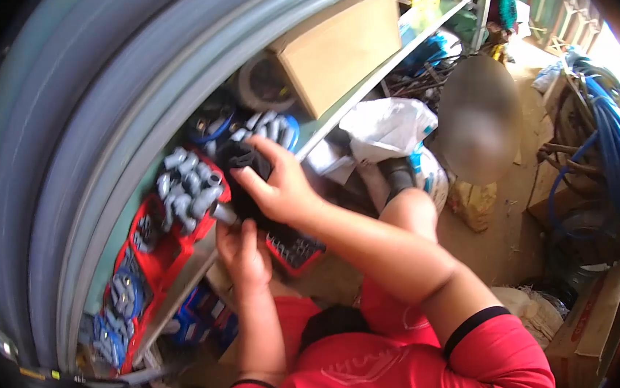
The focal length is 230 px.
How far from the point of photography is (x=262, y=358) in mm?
322

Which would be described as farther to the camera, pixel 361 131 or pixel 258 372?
pixel 361 131

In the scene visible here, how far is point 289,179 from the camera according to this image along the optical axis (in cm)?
27.4

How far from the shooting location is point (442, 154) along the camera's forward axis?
100.7 centimetres

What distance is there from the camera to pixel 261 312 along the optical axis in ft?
1.086

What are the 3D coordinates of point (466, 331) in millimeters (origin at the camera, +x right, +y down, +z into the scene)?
(198, 169, 189)

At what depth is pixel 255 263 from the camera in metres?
0.310

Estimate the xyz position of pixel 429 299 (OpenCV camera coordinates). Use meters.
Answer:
(0.181, 0.157, 0.277)

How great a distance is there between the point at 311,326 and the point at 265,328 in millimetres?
189

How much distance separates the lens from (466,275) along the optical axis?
0.832 ft

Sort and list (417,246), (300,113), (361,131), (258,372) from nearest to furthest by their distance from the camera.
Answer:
(417,246), (258,372), (300,113), (361,131)

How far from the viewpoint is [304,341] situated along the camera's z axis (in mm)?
481

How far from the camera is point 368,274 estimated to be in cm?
29.9

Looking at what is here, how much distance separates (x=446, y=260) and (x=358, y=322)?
328 millimetres

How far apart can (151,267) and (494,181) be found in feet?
5.184

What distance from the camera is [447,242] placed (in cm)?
103.5

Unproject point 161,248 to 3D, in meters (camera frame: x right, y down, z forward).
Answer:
(-0.494, 0.173, 0.608)

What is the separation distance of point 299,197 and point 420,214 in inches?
9.61

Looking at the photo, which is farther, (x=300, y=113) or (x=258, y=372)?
(x=300, y=113)

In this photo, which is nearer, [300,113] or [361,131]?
[300,113]

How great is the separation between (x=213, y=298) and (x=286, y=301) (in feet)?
1.356

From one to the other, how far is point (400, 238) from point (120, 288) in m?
0.737

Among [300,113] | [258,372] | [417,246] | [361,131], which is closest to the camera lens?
[417,246]
